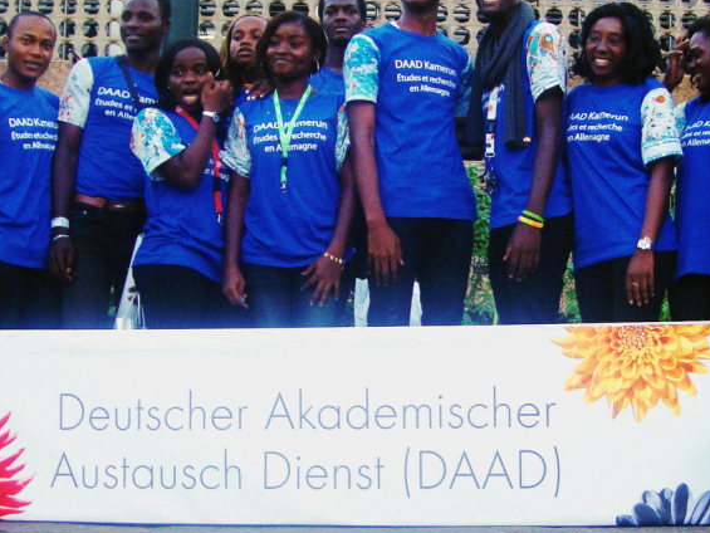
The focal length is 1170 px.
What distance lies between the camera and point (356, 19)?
5.31m

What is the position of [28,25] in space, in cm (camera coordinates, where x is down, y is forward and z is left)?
(-99, 488, 133)

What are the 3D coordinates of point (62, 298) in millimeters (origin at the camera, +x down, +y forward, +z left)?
(125, 4771, 1161)

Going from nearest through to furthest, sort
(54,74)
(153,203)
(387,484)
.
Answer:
(387,484), (153,203), (54,74)

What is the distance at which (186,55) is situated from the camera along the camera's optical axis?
4739mm

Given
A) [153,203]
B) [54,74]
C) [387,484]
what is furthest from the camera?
[54,74]

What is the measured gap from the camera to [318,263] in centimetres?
439

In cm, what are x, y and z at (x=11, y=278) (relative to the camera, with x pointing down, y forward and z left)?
(4, 466, 133)

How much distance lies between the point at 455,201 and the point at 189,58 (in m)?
1.27

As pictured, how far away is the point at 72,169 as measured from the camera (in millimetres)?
4717

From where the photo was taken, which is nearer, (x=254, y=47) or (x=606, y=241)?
(x=606, y=241)

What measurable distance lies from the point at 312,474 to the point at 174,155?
1361 millimetres

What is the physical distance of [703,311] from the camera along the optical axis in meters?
4.19

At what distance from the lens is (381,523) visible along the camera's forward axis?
3.85m

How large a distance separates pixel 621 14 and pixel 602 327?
131 cm

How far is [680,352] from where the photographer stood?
3786 millimetres

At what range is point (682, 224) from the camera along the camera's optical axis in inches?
167

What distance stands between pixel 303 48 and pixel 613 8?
1.23 metres

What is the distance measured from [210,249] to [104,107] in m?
0.78

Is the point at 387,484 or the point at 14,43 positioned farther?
the point at 14,43

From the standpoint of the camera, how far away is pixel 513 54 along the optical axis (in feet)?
14.3

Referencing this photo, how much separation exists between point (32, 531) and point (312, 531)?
3.01 ft

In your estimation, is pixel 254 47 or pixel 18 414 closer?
pixel 18 414
